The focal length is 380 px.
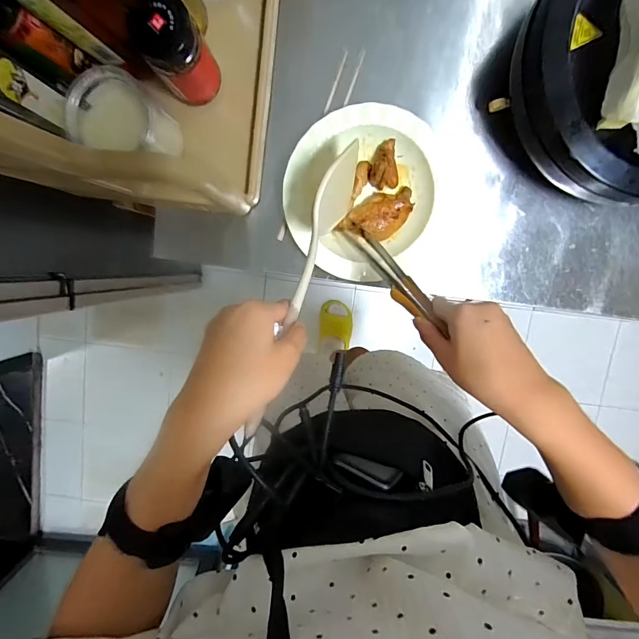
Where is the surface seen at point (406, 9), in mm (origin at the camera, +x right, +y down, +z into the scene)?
(103, -370, 460)

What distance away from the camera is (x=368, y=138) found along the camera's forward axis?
18.29 inches

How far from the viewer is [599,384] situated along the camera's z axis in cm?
125.9

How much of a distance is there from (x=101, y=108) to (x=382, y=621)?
551mm

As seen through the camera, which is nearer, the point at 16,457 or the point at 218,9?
the point at 218,9

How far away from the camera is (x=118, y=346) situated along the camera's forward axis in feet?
4.25

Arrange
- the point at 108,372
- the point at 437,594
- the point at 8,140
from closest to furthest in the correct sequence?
1. the point at 437,594
2. the point at 8,140
3. the point at 108,372

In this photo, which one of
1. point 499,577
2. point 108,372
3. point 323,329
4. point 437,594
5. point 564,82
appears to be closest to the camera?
point 437,594

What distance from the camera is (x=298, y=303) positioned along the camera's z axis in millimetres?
322

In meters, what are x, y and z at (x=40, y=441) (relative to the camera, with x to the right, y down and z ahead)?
(-0.974, 0.428, 1.280)

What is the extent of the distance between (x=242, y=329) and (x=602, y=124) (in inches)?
15.50

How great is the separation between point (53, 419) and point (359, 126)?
4.625ft

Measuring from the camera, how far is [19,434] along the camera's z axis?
1.26 meters

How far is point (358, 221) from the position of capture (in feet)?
1.53

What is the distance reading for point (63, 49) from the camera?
38.9 centimetres

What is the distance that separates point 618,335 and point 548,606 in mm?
1252

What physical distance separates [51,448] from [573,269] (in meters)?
1.60

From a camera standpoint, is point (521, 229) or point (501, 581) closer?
point (501, 581)

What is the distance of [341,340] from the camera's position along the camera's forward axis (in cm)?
119.5

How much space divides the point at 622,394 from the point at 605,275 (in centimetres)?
114.2

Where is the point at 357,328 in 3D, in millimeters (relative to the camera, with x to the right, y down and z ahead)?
(131, 32, 1300)

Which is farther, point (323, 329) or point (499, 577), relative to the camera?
point (323, 329)

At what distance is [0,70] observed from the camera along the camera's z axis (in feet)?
1.07
